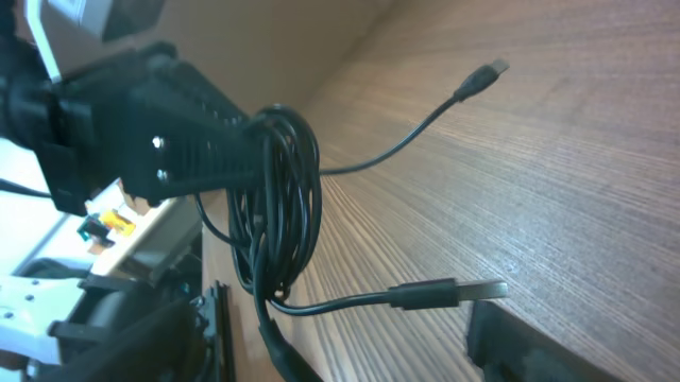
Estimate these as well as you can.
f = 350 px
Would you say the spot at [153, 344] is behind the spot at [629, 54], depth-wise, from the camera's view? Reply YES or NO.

NO.

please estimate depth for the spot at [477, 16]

Close to 50.1 cm.

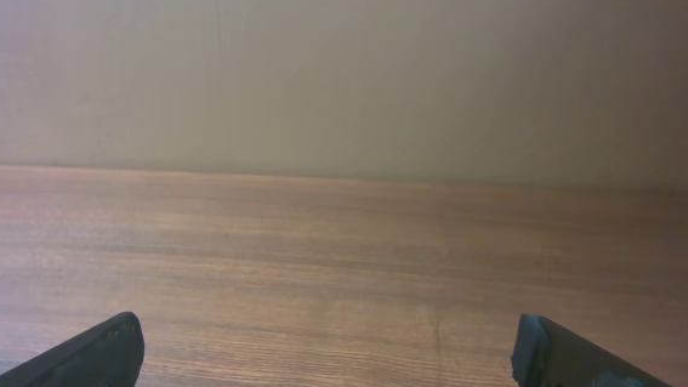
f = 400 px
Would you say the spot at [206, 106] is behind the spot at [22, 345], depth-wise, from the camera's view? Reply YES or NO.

YES.

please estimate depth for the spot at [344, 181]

Close to 62.3 cm.

